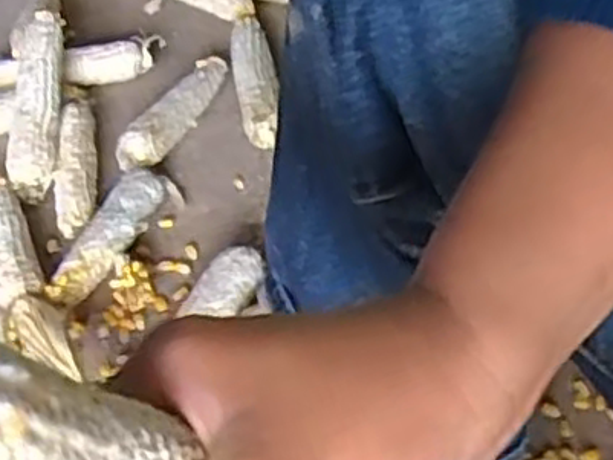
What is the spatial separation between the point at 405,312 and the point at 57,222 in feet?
1.902

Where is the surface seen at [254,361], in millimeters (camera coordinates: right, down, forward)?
(-12, 30, 222)

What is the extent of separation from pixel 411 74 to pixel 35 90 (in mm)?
525

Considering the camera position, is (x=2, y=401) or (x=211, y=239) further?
(x=211, y=239)

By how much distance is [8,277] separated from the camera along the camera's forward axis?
0.711m

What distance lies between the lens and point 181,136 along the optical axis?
85.0 cm

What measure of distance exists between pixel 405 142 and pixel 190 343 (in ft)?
0.554

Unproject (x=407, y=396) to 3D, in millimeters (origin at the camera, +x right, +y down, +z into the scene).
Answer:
(22, 37, 218)

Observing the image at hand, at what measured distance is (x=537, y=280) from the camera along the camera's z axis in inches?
9.82

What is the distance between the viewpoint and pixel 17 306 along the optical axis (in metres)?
0.698

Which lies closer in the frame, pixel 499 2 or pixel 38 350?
pixel 499 2

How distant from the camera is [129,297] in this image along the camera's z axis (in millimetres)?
738

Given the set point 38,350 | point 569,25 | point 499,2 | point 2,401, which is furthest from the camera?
point 38,350

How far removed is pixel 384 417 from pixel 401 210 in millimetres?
188

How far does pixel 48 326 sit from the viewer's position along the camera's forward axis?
0.685 meters

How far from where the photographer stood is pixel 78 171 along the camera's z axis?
78.5 centimetres

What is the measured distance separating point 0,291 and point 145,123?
0.646 feet

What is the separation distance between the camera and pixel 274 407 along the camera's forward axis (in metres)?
0.213

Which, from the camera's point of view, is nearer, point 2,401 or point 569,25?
point 2,401

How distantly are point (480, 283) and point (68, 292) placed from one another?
1.740 ft

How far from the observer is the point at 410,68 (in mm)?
358

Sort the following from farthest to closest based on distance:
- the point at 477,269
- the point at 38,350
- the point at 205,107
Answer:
1. the point at 205,107
2. the point at 38,350
3. the point at 477,269

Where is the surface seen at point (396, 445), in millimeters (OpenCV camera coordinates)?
(19, 46, 213)
